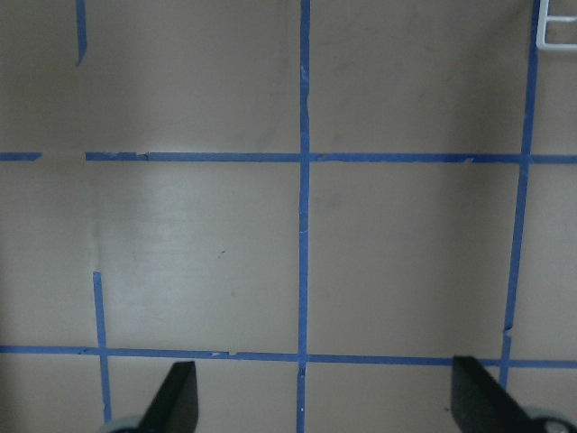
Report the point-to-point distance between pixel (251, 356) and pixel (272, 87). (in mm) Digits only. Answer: 315
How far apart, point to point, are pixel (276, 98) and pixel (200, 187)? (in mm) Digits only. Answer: 130
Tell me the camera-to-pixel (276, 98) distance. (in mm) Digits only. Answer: 454
